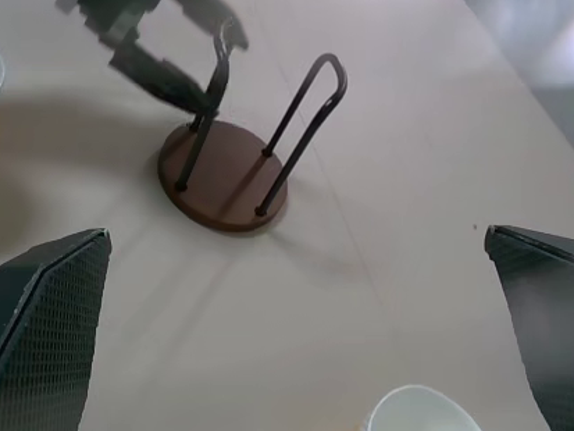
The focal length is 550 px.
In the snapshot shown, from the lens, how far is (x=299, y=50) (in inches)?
23.32

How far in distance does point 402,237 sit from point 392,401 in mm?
214

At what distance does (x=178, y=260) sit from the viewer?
0.379 meters

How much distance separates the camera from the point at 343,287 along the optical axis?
429 millimetres

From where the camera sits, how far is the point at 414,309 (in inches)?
17.50

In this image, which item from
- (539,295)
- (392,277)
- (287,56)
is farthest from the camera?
(287,56)

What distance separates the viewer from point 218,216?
0.406 metres

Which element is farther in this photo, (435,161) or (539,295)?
(435,161)

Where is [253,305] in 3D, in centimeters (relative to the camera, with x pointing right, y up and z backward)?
(-2.3, -6.2, -38.5)

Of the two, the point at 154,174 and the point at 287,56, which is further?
the point at 287,56

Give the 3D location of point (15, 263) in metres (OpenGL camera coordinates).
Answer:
(-0.039, -0.007, -0.077)

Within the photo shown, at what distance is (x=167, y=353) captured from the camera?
1.110 ft

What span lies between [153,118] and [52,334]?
0.392 metres

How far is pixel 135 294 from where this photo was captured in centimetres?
35.1

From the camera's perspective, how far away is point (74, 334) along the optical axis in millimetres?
81

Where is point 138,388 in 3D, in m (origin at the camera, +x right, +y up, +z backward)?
(-0.087, -0.101, -0.318)

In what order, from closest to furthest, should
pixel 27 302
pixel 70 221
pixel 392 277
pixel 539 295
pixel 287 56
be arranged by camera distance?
pixel 27 302, pixel 539 295, pixel 70 221, pixel 392 277, pixel 287 56

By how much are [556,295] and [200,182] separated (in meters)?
0.352

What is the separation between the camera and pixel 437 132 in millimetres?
611

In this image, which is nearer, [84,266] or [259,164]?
[84,266]

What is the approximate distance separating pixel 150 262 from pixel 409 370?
7.89 inches

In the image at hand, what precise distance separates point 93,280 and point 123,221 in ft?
0.977

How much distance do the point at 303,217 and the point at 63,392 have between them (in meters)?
0.379
